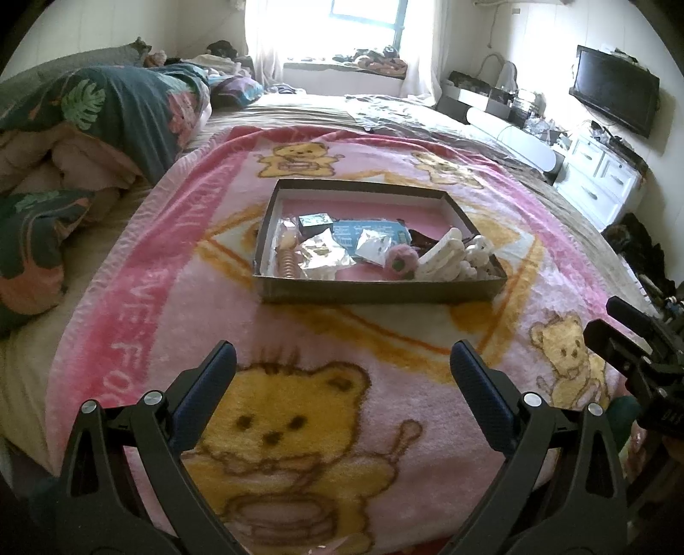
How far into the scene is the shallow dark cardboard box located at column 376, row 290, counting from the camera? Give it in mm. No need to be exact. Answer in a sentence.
The depth of the shallow dark cardboard box located at column 376, row 290 is 265 millimeters.
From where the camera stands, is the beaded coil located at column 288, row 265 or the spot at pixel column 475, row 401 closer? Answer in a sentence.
Between the beaded coil located at column 288, row 265 and the spot at pixel column 475, row 401, the one closer to the camera is the spot at pixel column 475, row 401.
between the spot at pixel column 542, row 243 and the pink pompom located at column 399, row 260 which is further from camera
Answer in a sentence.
Measured from the camera, the farther of the spot at pixel column 542, row 243 and the pink pompom located at column 399, row 260 is the spot at pixel column 542, row 243.
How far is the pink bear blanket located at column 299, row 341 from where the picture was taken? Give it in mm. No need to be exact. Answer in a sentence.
The pink bear blanket located at column 299, row 341 appears at a camera distance of 241 millimeters.
